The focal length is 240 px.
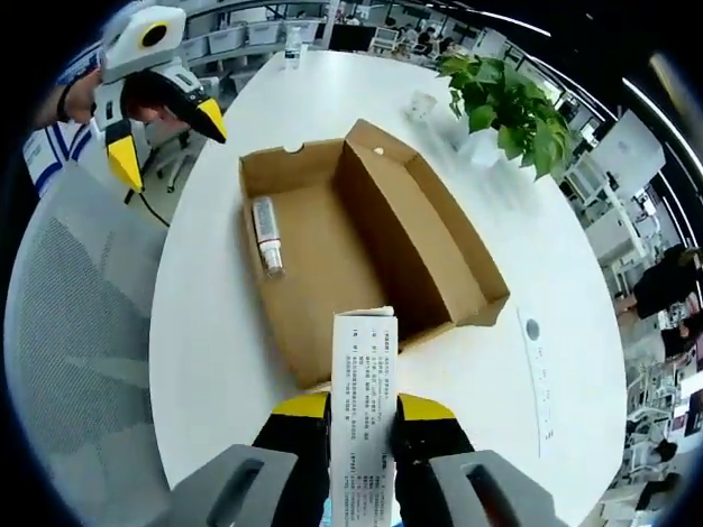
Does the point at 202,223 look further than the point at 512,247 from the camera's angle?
No

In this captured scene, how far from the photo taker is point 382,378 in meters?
0.088

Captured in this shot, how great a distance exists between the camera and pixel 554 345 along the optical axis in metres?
0.315

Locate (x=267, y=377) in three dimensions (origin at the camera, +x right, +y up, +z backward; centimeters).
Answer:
(-9.6, -12.5, -23.3)

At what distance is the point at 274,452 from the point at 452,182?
0.529 meters

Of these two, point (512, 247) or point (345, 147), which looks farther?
point (512, 247)

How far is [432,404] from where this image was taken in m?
0.083

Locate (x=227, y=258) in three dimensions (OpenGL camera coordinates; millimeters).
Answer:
(-169, 10, -293)

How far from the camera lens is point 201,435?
179mm

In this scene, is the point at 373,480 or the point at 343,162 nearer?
the point at 373,480

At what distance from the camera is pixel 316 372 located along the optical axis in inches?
9.54

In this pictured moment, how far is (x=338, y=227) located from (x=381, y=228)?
73 mm

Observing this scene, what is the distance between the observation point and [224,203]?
0.336m

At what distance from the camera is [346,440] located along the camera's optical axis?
0.076m

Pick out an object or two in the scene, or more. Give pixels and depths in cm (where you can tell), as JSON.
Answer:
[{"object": "paper strip", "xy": [538, 377], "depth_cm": 28.0}, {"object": "white printed carton", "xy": [364, 354], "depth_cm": 9.2}, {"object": "small tube", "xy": [266, 234], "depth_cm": 28.5}, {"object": "grey mesh chair", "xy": [73, 366]}, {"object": "box floor", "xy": [329, 276], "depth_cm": 30.3}]

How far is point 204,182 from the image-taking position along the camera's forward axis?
35.3 centimetres

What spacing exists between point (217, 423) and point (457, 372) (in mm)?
309

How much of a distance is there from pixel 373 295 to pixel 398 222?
0.326 ft
